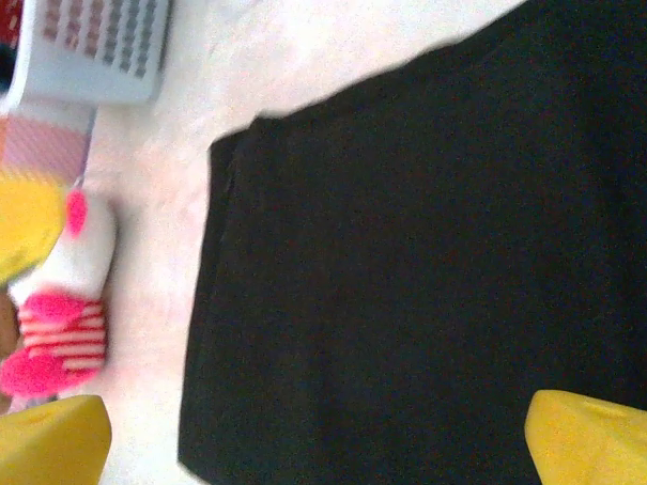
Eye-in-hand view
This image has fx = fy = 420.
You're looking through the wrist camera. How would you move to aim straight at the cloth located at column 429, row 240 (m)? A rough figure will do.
Right by 0.04 m / up by 0.01 m
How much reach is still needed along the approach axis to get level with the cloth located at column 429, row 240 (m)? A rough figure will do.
About 0.08 m
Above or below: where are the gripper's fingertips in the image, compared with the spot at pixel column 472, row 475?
Above
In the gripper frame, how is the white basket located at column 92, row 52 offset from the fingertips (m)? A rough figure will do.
Left by 0.16 m / up by 0.07 m / forward by 0.28 m
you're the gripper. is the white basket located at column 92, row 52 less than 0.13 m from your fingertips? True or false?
False
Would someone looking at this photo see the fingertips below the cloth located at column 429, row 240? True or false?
True
